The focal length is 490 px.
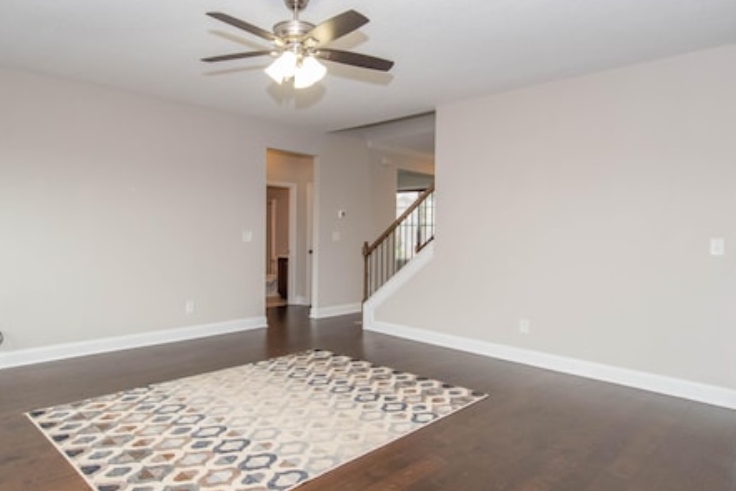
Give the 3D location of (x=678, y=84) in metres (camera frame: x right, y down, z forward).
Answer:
(2.55, -1.34, 4.11)

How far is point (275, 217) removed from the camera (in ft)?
31.0

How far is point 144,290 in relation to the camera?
540 cm

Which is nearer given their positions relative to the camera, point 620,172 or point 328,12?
point 328,12

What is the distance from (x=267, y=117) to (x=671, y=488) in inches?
214

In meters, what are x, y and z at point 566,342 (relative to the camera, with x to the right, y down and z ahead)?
(1.88, 0.91, 4.82)

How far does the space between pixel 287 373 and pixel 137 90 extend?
3350 mm

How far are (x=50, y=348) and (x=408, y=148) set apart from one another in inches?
240

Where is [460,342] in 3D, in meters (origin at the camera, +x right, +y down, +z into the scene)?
(1.02, 1.06, 5.58)

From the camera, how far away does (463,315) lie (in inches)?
219

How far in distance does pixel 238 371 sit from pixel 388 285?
2378 millimetres

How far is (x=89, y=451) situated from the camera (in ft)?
9.49

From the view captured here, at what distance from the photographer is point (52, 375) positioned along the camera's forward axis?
4.28 meters

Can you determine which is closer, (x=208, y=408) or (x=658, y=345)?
(x=208, y=408)

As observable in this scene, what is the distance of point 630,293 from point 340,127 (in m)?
4.13

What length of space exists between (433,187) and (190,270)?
310 centimetres

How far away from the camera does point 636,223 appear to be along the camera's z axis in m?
4.39

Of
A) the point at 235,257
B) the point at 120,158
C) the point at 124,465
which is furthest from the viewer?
the point at 235,257

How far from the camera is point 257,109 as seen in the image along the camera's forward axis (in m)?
5.81

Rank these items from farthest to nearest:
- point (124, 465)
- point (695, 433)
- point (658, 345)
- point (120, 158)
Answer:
1. point (120, 158)
2. point (658, 345)
3. point (695, 433)
4. point (124, 465)

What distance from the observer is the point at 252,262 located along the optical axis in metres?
6.41

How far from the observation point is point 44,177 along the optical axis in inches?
183

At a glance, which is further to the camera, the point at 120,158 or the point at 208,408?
the point at 120,158
